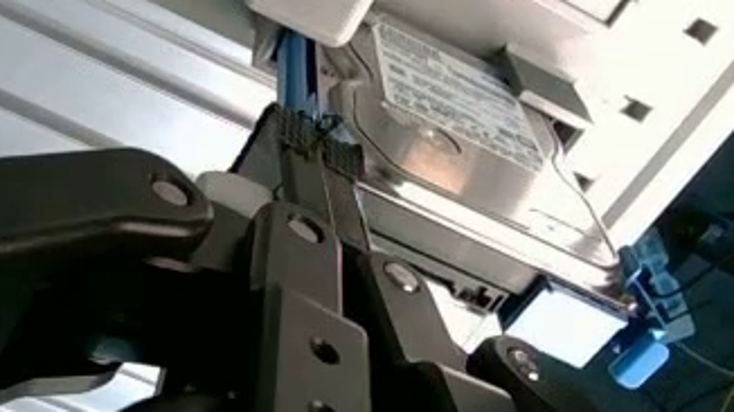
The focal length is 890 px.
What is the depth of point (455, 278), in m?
0.237
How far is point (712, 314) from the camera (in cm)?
138.2
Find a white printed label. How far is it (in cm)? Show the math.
Position in the image: (446, 91)
Edges: (379, 57), (532, 133)
Apparent size = √((532 − 379)² + (133 − 57)²) = 171 px
Actual size ≈ 5.9 cm
Depth = focal length × actual size / apparent size = 890 × 5.9 / 171 = 30.7 cm
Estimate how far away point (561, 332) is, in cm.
24.0
